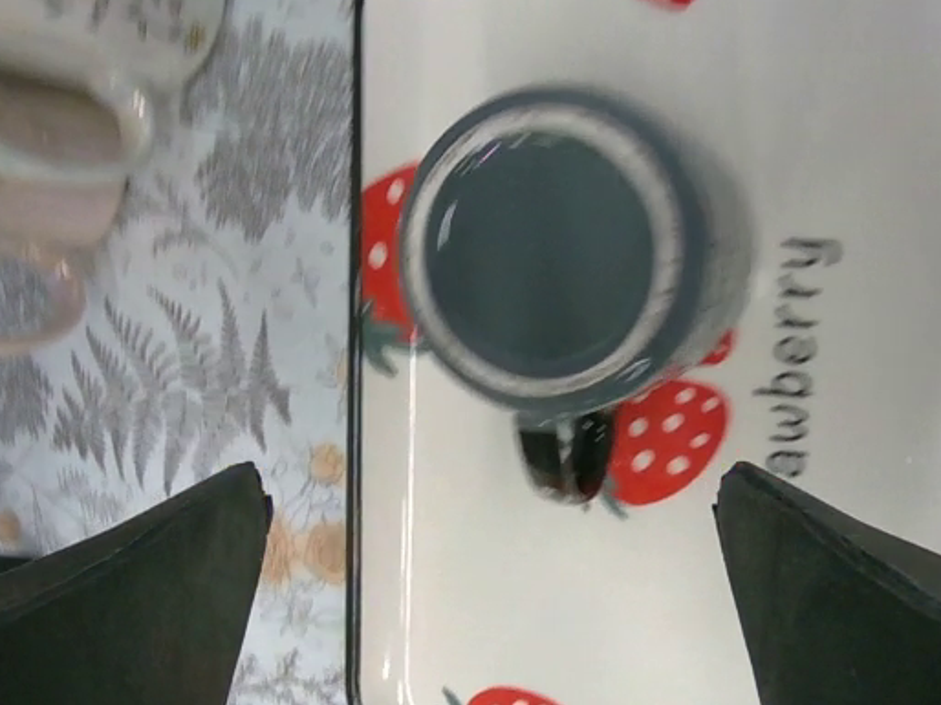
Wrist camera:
Assuming the gripper stays put, which way should the mug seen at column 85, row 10 be moved to align with it? Answer left or right. Right
If the gripper moves 10 cm forward, will its fingertips overshoot the mug? Reply YES or NO. NO
